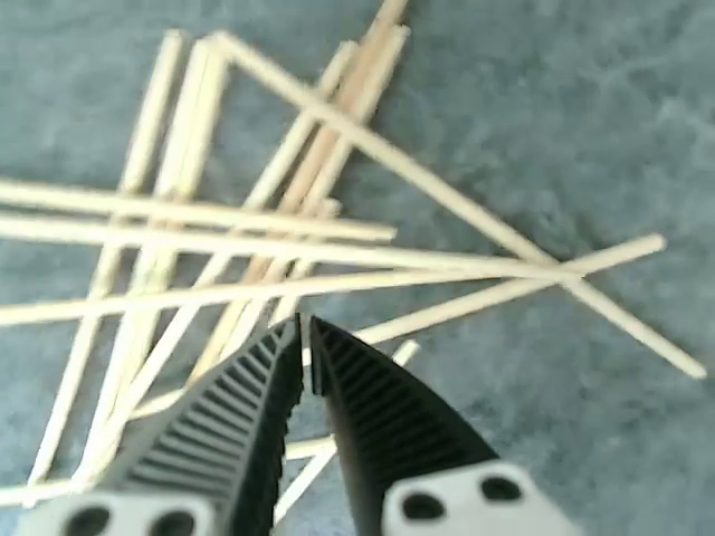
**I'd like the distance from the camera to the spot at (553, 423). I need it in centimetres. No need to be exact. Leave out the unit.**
19

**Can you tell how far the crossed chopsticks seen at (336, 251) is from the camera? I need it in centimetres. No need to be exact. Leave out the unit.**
17

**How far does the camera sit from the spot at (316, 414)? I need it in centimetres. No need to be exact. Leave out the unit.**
19

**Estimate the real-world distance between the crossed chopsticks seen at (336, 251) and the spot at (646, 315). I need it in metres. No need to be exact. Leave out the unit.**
0.11

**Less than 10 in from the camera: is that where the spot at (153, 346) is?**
Yes

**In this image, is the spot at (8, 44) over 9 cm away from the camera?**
Yes

